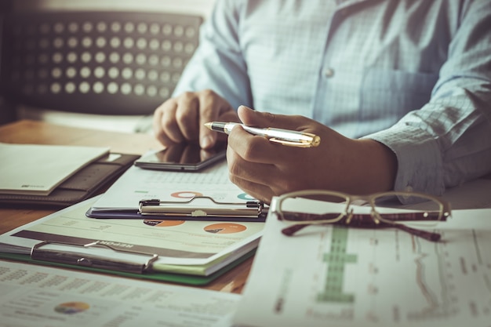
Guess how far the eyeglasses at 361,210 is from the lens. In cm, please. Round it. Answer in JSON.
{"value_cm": 79}

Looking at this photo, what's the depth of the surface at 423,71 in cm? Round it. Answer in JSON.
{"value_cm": 126}

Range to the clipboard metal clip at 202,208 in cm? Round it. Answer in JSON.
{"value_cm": 88}

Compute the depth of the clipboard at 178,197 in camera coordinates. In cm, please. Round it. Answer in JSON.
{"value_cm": 92}

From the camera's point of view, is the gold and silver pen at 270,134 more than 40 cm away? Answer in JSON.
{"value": true}

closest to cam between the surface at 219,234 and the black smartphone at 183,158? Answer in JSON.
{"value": "surface at 219,234"}

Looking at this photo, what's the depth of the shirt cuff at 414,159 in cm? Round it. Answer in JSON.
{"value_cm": 95}

